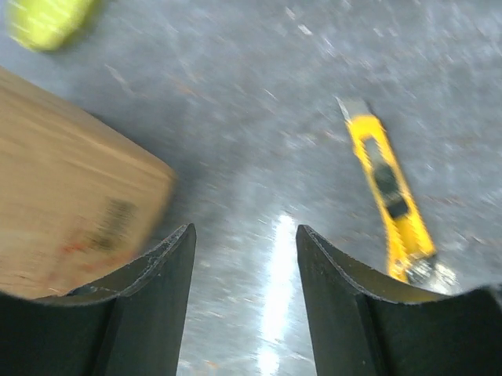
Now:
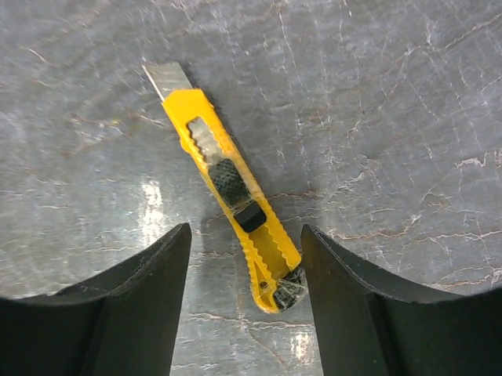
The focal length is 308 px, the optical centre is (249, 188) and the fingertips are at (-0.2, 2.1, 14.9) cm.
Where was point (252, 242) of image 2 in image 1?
[396, 229]
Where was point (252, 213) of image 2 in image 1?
[401, 207]
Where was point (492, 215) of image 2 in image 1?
out of view
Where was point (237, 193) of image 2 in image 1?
[391, 191]
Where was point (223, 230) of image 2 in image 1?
[373, 216]
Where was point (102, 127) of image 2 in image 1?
[301, 138]
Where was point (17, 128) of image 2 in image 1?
[249, 135]
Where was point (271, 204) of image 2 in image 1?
[417, 203]
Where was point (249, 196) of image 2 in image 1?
[401, 195]
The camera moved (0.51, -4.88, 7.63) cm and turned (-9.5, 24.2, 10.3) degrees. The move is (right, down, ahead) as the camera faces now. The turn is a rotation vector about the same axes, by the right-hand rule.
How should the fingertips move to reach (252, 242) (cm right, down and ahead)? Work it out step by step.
Match in image 1: (396, 229)
Lens distortion: small
Corrected for the turn = (396, 229) rotated by (9.5, -24.2, -10.3) degrees = (256, 163)
Shift in y = 163 − 242 = -79 px
Pixels from centre = 163 − 188 = -25 px
Depth = (focal length × move down − pixels from centre × move ahead) ÷ shift = (308 × (-4.88) − (-25) × 7.63) ÷ (-79) = (-1503.04 − (-190.75)) ÷ (-79) = -1312.29 ÷ (-79) = 16.6 cm
Right of the camera = (x − centre x) × depth ÷ focal length = (252 − 249) × 16.6 ÷ 308 = 0.2 cm
Down from the camera = (y − centre y) × depth ÷ focal length = (242 − 188) × 16.6 ÷ 308 = 2.9 cm
From the fingertips = (right, down, depth) − fingertips = (0.2, 2.9, 16.6) − (-0.2, 2.1, 14.9) = (0.4, 0.8, 1.7) cm
Would the fingertips close on that exact spot? no
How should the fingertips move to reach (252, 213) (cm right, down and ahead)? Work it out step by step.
Match in image 1: (401, 207)
Lens distortion: small
Corrected for the turn = (401, 207) rotated by (9.5, -24.2, -10.3) degrees = (258, 142)
Shift in y = 142 − 213 = -71 px
Pixels from centre = 142 − 188 = -46 px
Depth = (focal length × move down − pixels from centre × move ahead) ÷ shift = (308 × (-4.88) − (-46) × 7.63) ÷ (-71) = (-1503.04 − (-350.98)) ÷ (-71) = -1152.06 ÷ (-71) = 16.2 cm
Right of the camera = (x − centre x) × depth ÷ focal length = (252 − 249) × 16.2 ÷ 308 = 0.2 cm
Down from the camera = (y − centre y) × depth ÷ focal length = (213 − 188) × 16.2 ÷ 308 = 1.3 cm
From the fingertips = (right, down, depth) − fingertips = (0.2, 1.3, 16.2) − (-0.2, 2.1, 14.9) = (0.4, -0.8, 1.3) cm
Would the fingertips close on that exact spot? maybe
